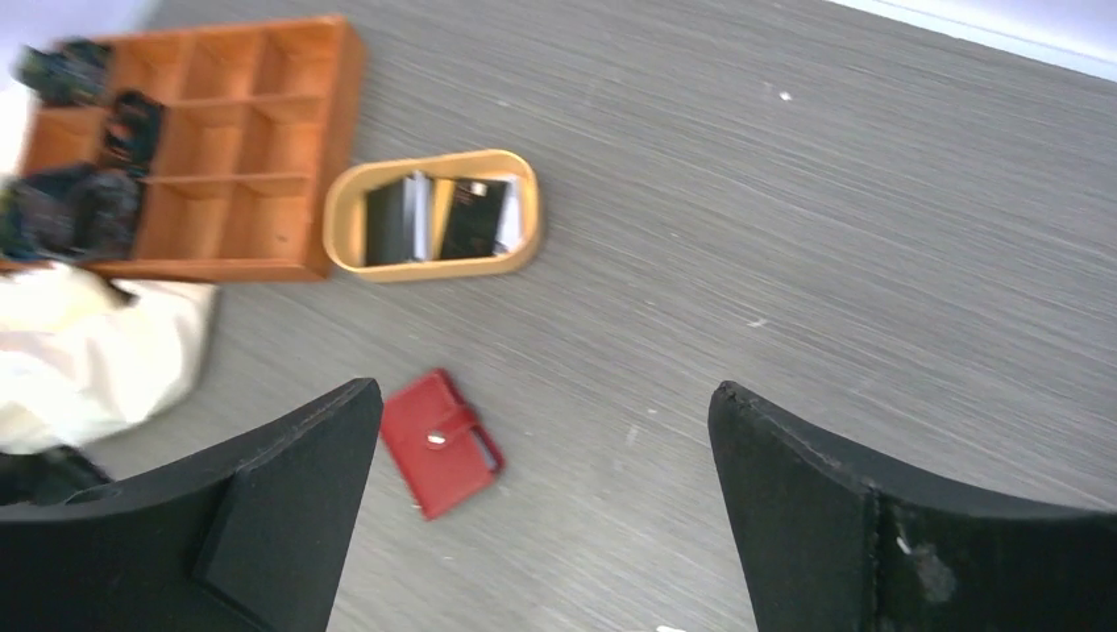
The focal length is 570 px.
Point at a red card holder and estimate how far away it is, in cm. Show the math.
Position in the image: (448, 457)
Opposite edges: (402, 390), (469, 495)
Size in pixels = √((469 - 402)² + (495 - 390)²) = 125 px
Real size ≈ 10.3 cm
Distance = focal length · real size / size in pixels = 570 · 10.3 / 125 = 47.0 cm
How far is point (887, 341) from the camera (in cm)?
44.4
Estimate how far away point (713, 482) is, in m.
0.443
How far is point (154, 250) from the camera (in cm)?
54.3
